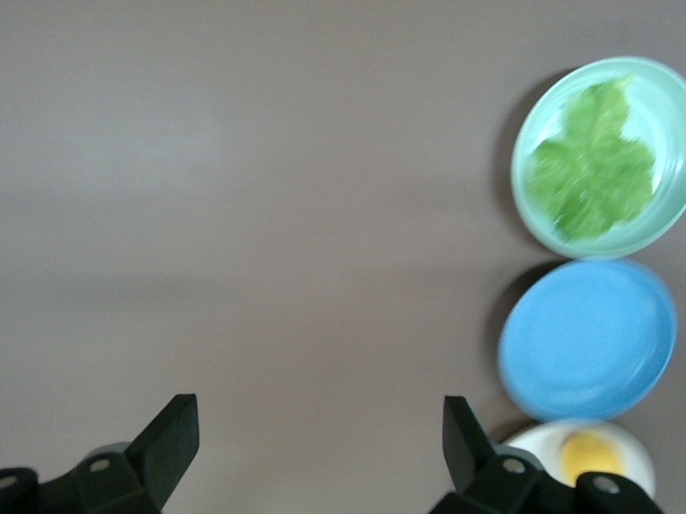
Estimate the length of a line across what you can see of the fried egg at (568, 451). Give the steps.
Real span ≈ 18.8 cm
Edges: (506, 443), (652, 463)
Span in the image = √((652 − 506)² + (463 − 443)²) = 147 px
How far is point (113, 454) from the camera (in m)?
0.110
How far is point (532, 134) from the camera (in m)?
0.425
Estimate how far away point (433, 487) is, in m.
0.532
